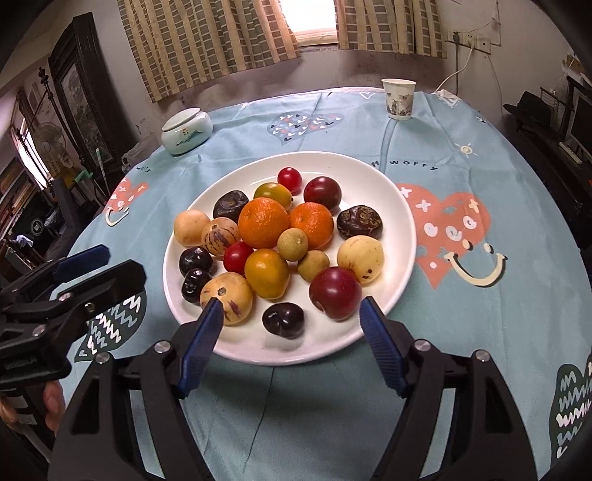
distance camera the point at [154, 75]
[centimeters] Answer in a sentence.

In this image, the depth of the point at [154, 75] is roughly 84.5 centimeters.

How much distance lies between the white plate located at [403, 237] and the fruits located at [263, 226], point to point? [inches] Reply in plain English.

Straight-line distance, the white plate located at [403, 237] to the fruits located at [263, 226]: 4.8 inches.

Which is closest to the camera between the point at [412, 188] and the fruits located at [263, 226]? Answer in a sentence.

Of the point at [412, 188] and the fruits located at [263, 226], the shallower in depth is the fruits located at [263, 226].

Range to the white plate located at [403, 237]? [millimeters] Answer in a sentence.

The white plate located at [403, 237] sits 185 millimeters from the camera.

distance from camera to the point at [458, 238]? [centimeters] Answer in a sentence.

Looking through the camera, the point at [458, 238] is about 19.7 centimeters away.

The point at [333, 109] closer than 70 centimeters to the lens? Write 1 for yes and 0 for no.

1

